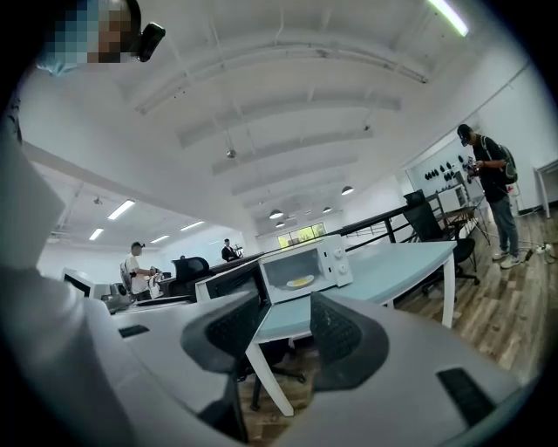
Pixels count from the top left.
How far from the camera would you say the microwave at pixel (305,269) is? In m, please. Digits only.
0.873
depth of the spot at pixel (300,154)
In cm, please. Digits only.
384.0
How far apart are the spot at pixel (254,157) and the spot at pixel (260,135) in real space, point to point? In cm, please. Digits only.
72.4
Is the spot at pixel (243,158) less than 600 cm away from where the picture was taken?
Yep
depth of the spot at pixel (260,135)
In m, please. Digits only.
2.836
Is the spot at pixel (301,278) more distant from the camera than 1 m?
Nope
